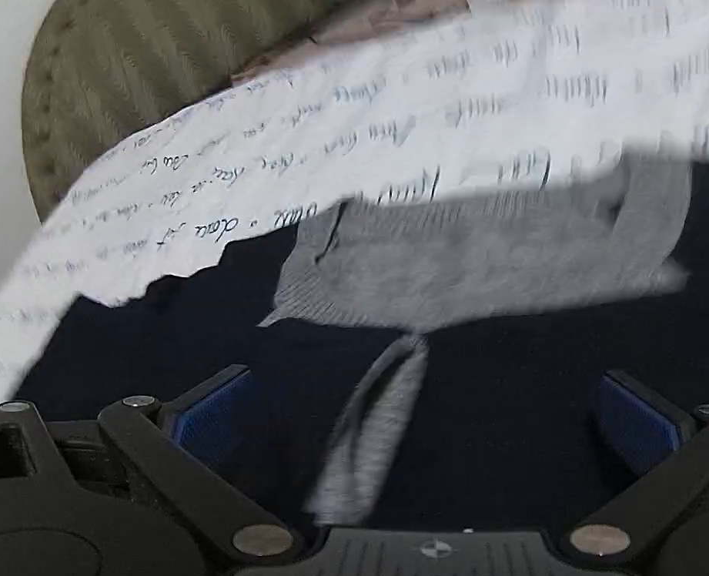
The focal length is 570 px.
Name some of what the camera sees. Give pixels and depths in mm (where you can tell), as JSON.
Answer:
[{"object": "grey ribbed waistband", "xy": [478, 262], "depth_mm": 238}, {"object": "grey drawstring", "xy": [378, 432]}]

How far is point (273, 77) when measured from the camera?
0.551 metres

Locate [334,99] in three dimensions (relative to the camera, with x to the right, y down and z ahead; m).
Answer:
(-0.018, -0.150, 0.448)

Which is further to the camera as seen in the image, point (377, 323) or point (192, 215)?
point (192, 215)

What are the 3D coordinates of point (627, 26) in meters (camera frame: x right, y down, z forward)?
(0.172, -0.168, 0.315)

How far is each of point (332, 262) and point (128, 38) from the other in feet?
2.348

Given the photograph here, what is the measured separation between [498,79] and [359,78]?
0.143 meters

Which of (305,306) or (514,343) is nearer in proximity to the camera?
(514,343)

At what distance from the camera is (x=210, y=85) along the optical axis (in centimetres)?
87.6

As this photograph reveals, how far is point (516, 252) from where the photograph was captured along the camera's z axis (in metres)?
0.230

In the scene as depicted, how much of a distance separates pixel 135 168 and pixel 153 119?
0.292 metres

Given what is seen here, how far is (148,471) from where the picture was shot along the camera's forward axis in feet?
0.251

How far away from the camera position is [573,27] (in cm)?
34.7

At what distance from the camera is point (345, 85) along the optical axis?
0.454 m

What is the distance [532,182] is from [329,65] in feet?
1.006

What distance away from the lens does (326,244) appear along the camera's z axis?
309 mm

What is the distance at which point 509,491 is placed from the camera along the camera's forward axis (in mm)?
144

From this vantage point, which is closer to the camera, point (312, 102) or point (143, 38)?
point (312, 102)
